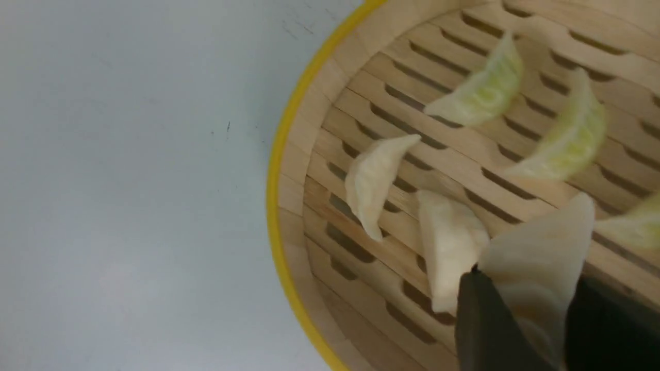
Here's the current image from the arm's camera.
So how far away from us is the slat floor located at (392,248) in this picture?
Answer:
Around 9.6 inches.
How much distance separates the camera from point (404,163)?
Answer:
It's about 10.1 inches away.
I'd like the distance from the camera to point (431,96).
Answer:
Looks like 10.4 inches.
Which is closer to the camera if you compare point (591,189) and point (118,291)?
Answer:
Point (591,189), I think.
